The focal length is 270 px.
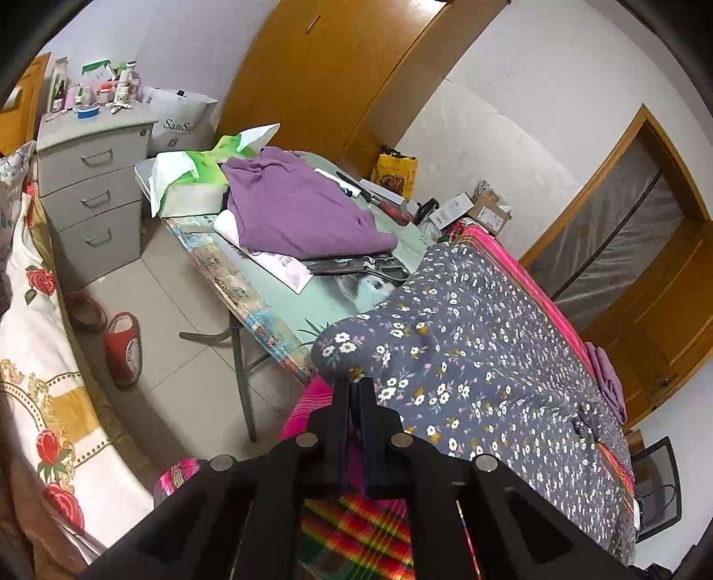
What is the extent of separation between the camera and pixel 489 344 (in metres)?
0.230

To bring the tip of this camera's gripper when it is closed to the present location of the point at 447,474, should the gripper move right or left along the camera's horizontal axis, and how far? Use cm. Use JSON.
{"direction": "right", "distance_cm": 2.6}

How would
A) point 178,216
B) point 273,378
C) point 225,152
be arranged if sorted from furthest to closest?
1. point 273,378
2. point 225,152
3. point 178,216

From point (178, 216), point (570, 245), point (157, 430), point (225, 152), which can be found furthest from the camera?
point (570, 245)

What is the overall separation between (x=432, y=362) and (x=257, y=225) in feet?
0.856

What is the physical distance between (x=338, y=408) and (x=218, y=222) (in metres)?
0.310

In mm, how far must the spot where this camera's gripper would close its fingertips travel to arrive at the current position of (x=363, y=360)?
18

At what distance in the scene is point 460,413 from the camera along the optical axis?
150 mm

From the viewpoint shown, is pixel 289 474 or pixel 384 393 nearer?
pixel 289 474

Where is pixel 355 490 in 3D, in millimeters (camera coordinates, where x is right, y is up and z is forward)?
(1, -77, 101)

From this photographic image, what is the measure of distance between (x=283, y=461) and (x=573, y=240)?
6.393 feet

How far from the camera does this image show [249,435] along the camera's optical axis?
0.688 m

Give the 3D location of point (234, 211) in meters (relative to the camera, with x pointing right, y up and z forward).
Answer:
(-0.153, 0.131, 0.311)

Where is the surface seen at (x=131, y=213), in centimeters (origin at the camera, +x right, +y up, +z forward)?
(-74.9, 33.8, 64.6)

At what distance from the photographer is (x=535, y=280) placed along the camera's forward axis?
153.7 centimetres

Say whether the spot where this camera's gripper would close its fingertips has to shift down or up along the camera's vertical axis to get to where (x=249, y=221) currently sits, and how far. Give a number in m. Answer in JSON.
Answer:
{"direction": "up", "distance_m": 0.148}

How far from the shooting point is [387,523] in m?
0.095

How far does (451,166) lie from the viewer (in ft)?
4.114

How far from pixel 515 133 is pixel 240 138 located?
1349 millimetres

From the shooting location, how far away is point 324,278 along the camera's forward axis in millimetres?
376

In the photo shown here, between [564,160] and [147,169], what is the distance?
1671 mm

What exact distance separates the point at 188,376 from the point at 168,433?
0.193 m

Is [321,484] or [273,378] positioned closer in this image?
[321,484]

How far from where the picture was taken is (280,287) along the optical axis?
1.056 ft

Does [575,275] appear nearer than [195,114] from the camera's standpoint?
No

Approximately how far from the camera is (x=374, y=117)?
2.944 feet

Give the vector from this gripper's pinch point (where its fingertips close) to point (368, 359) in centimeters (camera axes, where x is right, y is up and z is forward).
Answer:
(0.8, 1.0, 1.4)
